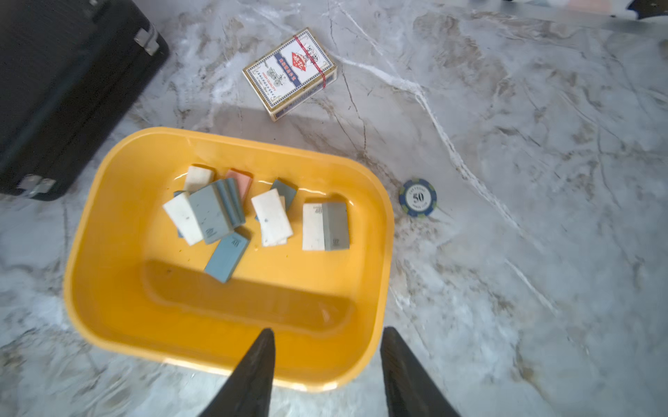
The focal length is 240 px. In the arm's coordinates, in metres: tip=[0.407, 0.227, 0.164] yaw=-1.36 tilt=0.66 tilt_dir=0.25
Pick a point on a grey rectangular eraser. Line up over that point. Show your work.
Grey rectangular eraser: pixel (205, 200)
Spot straight below the gripper: (335, 292)
Error right in the image ~ -0.114 m
Error up in the image ~ 0.076 m
Image right, in the arm's axes = (cos(yaw), sin(yaw)) = (cos(-1.36), sin(-1.36)) = (0.209, -0.978)
Image up, in the arm's axes = (-sin(yaw), cos(yaw)) = (0.978, 0.209)
Move = error right * image right + error up * image up = -0.114 * (0.209, -0.978) + 0.076 * (0.978, 0.209) = (0.051, 0.127) m
New position = tip + move = (0.407, 0.227) + (0.051, 0.127) = (0.458, 0.354) m
Length of the move = sqrt(0.051**2 + 0.127**2) = 0.137 m
Already lined up (within 0.02 m)? 0.137 >= 0.02, so no
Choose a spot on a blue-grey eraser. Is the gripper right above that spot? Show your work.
Blue-grey eraser: pixel (230, 249)
Spot straight below the gripper: (335, 292)
Error right in the image ~ -0.101 m
Error up in the image ~ 0.038 m
Image right, in the arm's axes = (cos(yaw), sin(yaw)) = (cos(-1.36), sin(-1.36)) = (0.209, -0.978)
Image up, in the arm's axes = (-sin(yaw), cos(yaw)) = (0.978, 0.209)
Move = error right * image right + error up * image up = -0.101 * (0.209, -0.978) + 0.038 * (0.978, 0.209) = (0.016, 0.107) m
New position = tip + move = (0.407, 0.227) + (0.016, 0.107) = (0.423, 0.334) m
Length of the move = sqrt(0.016**2 + 0.107**2) = 0.108 m
Lined up (within 0.02 m)? 0.108 >= 0.02, so no
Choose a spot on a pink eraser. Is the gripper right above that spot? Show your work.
Pink eraser: pixel (244, 180)
Spot straight below the gripper: (335, 292)
Error right in the image ~ -0.092 m
Error up in the image ~ 0.102 m
Image right, in the arm's axes = (cos(yaw), sin(yaw)) = (cos(-1.36), sin(-1.36)) = (0.209, -0.978)
Image up, in the arm's axes = (-sin(yaw), cos(yaw)) = (0.978, 0.209)
Move = error right * image right + error up * image up = -0.092 * (0.209, -0.978) + 0.102 * (0.978, 0.209) = (0.081, 0.111) m
New position = tip + move = (0.407, 0.227) + (0.081, 0.111) = (0.488, 0.338) m
Length of the move = sqrt(0.081**2 + 0.111**2) = 0.137 m
Lined up (within 0.02 m)? 0.137 >= 0.02, so no
